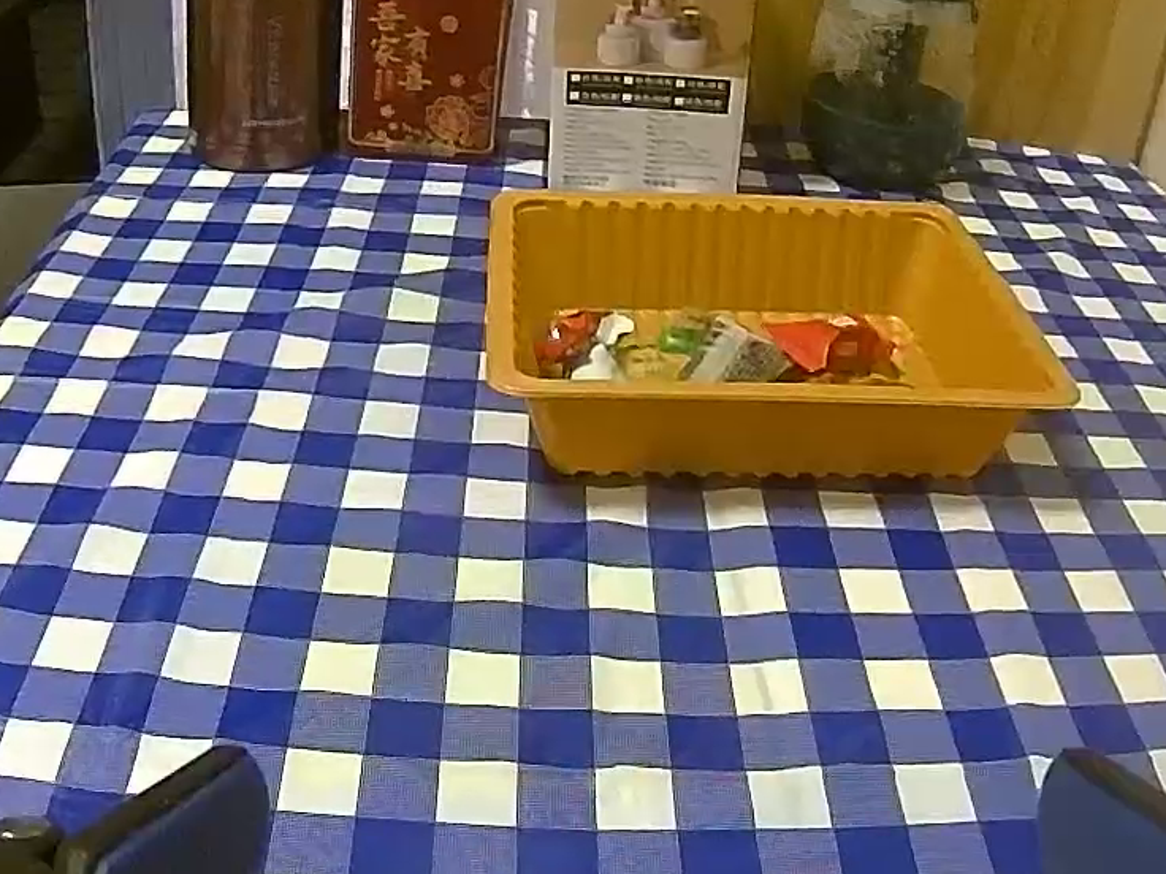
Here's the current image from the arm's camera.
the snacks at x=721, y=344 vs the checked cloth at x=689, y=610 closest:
checked cloth
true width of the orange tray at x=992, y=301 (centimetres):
27.8
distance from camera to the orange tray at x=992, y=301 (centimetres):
61.4
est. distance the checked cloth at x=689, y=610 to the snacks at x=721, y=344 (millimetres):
179
